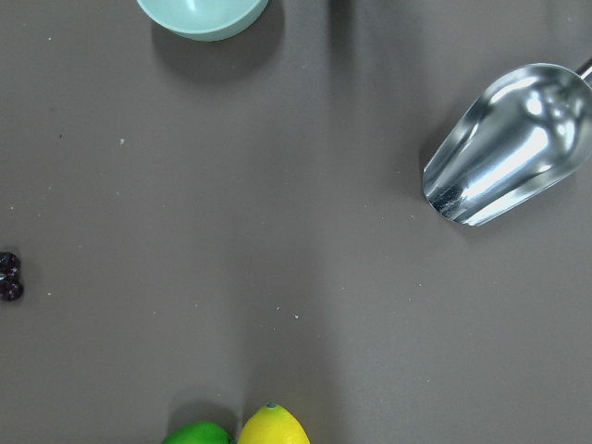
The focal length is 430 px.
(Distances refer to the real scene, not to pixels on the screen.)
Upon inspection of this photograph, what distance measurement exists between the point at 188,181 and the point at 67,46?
0.196 metres

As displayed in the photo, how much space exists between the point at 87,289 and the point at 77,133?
16.1 cm

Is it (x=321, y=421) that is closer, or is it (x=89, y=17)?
(x=321, y=421)

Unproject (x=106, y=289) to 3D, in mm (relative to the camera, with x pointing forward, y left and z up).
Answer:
(431, 192, -69)

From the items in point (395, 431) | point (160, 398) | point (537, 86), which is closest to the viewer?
point (537, 86)

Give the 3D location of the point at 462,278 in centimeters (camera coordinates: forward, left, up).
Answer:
(38.9, -15.1, -5.3)

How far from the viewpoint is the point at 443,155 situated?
1.234 feet

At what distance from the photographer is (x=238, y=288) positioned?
1.360ft

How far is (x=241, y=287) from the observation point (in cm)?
41.4

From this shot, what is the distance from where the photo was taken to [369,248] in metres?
0.400

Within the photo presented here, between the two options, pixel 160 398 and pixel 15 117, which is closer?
pixel 160 398

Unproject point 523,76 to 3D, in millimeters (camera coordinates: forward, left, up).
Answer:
(361, -191, 122)

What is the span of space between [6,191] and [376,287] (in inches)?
15.48

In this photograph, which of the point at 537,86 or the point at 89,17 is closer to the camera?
the point at 537,86

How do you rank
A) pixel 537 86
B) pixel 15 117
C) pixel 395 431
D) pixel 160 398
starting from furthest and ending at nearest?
pixel 15 117
pixel 160 398
pixel 395 431
pixel 537 86

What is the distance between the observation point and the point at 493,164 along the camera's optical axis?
36.7 centimetres

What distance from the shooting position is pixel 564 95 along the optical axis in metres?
0.355

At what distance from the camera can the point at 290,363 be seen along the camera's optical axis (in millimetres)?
406

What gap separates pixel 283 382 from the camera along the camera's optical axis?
40.6cm

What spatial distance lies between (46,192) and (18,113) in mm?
92

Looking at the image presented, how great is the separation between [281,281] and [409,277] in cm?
11.9

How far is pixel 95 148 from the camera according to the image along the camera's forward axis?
43.8 centimetres

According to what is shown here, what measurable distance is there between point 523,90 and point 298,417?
1.166ft
